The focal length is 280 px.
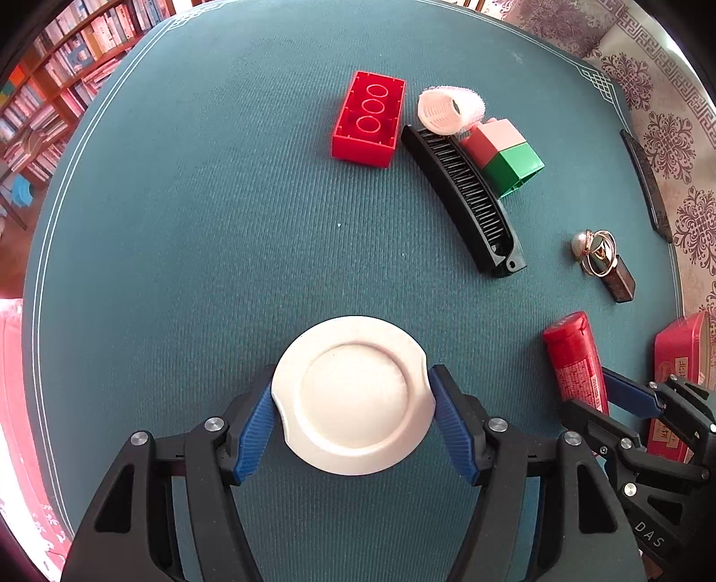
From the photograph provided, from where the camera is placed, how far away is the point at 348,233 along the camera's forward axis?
0.434ft

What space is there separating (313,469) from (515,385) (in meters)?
0.113

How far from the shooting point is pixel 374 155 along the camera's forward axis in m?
0.134

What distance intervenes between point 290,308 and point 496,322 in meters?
0.103

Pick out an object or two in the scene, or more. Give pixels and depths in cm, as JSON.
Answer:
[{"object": "red brick", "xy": [369, 119], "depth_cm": 13.0}, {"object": "canister", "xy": [575, 358], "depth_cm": 11.0}, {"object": "pink hair roller", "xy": [450, 110], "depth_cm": 11.8}, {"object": "white round dish", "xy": [354, 399], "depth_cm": 10.0}, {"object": "pink-and-green brick", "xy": [506, 152], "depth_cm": 11.8}, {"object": "black comb", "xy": [466, 197], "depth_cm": 13.1}]

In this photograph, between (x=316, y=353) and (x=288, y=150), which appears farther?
(x=288, y=150)

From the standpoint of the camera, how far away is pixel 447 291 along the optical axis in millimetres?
129

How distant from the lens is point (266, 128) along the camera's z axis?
0.142m

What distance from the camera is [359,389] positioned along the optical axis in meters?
0.101

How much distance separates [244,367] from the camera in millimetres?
120

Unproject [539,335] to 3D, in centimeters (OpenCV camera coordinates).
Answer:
(10.5, 2.0, 13.0)

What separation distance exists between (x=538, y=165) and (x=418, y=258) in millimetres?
96

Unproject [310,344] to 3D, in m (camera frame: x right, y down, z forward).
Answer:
(-0.016, 0.016, 0.102)

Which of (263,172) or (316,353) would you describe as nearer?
(316,353)

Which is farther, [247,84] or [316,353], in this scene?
[247,84]

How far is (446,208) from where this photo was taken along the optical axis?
0.457 feet

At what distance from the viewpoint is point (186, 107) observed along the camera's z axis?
0.482 feet

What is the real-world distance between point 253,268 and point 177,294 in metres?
0.045
